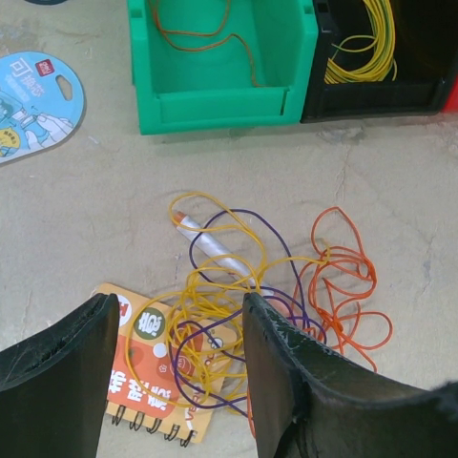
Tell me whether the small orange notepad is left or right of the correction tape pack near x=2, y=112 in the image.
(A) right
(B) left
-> A
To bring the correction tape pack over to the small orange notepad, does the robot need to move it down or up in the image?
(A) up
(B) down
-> B
